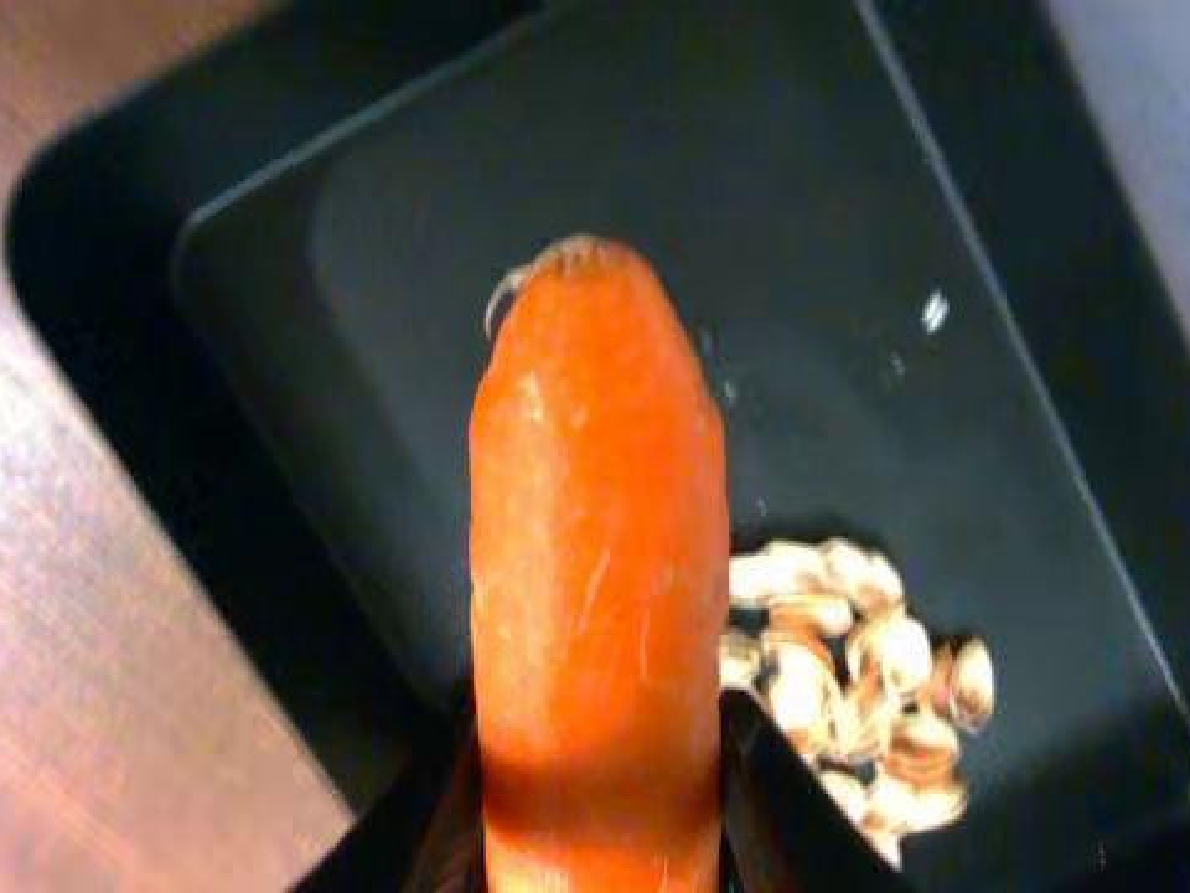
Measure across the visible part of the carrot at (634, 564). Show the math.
Actual span ≈ 2.4 cm
Opposite edges: (469, 564), (727, 564)
Span in the image = 727 - 469 = 258 px
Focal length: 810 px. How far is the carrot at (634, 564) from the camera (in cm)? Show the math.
Distance = focal length · actual span / span in the image = 810 · 2.4 / 258 = 7.5 cm
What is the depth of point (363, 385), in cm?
19.5
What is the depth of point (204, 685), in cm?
21.0
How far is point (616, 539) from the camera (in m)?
0.07
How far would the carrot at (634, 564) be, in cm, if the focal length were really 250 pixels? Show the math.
Distance = focal length · actual span / span in the image = 250 · 2.4 / 258 = 2.3 cm
